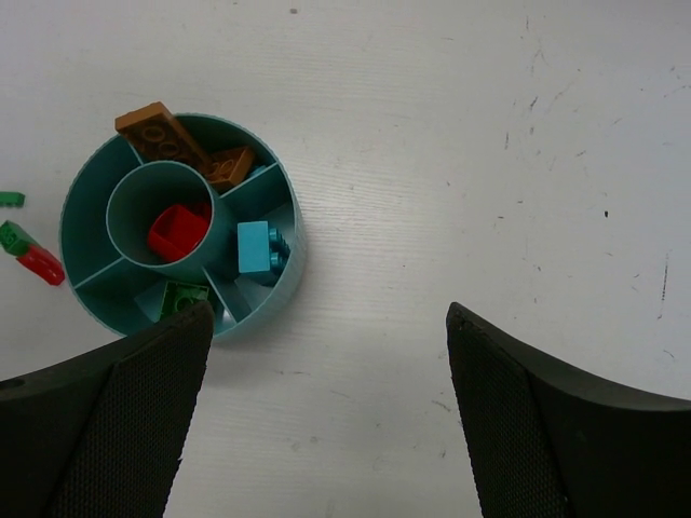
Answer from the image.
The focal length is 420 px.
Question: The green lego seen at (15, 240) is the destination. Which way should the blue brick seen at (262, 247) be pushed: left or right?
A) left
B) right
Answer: A

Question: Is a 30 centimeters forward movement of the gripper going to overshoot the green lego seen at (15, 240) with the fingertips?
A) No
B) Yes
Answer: B

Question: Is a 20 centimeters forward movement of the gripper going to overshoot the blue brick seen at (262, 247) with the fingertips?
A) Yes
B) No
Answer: A

